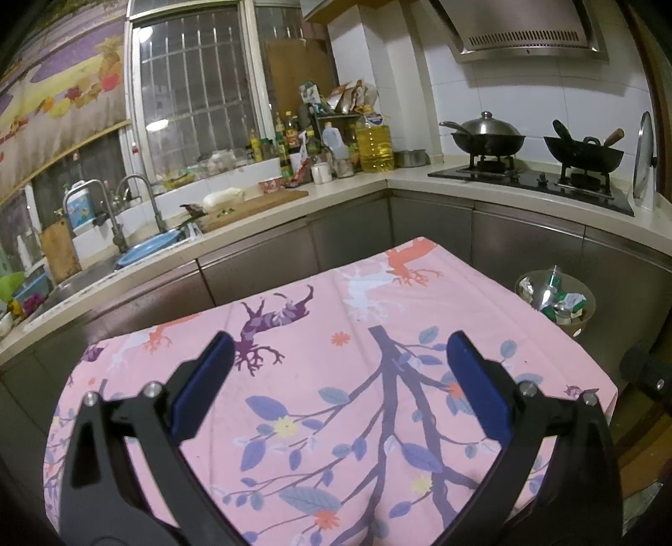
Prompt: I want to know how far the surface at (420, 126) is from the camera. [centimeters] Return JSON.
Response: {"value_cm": 118.9}

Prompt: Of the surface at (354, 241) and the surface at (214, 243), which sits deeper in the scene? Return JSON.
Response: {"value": "surface at (354, 241)"}

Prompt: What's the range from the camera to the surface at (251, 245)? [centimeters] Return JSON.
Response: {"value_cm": 74.6}

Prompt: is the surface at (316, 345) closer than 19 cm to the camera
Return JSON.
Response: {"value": false}

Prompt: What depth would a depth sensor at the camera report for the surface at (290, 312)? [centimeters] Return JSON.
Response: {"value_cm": 49.9}

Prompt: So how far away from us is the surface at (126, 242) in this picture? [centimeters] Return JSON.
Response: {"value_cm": 78.7}

